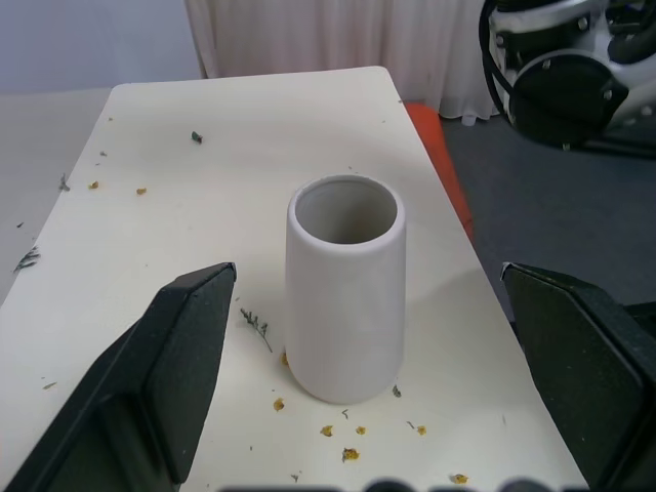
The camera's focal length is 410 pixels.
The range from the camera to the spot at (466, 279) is 333 mm.
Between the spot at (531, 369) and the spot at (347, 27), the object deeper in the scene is the spot at (347, 27).
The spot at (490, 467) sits 236 mm from the camera.
